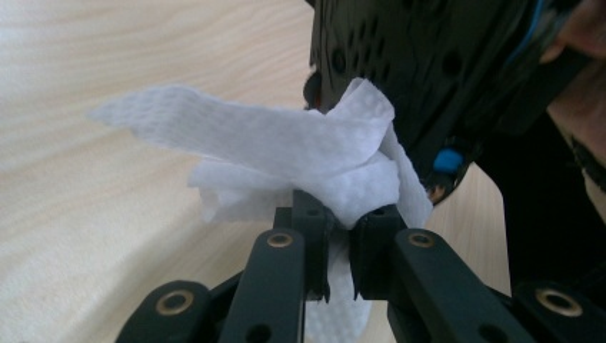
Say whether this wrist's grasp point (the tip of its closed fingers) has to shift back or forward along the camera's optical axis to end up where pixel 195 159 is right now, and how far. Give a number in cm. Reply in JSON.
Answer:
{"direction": "forward", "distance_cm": 5.9}

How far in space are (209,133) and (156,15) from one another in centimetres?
18.8

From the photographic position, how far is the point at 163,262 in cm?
13.3

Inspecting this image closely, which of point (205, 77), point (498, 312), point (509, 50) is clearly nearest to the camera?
point (498, 312)

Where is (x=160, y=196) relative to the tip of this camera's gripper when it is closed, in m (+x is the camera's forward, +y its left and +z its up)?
(0.036, 0.078, -0.004)

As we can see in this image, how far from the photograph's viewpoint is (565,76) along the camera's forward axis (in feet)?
0.433

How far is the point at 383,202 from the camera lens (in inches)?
3.33

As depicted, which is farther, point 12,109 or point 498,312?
point 12,109

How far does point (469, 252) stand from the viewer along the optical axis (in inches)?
11.00

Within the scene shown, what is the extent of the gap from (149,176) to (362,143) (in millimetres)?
113

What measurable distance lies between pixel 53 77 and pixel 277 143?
0.139m

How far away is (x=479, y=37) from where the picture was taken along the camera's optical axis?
74 millimetres

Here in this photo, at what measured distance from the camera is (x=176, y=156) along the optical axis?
0.167 metres

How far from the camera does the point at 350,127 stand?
0.086m

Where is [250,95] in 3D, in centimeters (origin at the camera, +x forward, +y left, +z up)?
(23.3, 3.9, 5.8)

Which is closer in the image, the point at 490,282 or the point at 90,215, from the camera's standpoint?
the point at 90,215

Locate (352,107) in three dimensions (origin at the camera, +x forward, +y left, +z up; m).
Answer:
(0.091, -0.014, 0.019)

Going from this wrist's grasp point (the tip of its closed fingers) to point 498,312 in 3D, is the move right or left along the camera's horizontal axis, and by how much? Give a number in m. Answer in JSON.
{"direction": "right", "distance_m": 0.021}

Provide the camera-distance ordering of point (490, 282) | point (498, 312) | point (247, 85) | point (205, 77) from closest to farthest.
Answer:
point (498, 312), point (205, 77), point (247, 85), point (490, 282)

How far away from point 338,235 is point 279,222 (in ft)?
0.058

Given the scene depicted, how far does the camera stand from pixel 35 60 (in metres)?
0.153

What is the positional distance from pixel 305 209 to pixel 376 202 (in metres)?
0.020

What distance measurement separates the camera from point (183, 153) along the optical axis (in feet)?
0.558

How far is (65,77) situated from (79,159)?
2.01 inches

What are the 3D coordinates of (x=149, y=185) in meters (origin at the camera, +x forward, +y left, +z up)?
(0.149, 0.074, -0.006)

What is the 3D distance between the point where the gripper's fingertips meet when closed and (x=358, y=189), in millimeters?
29

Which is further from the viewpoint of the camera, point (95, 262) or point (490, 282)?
point (490, 282)
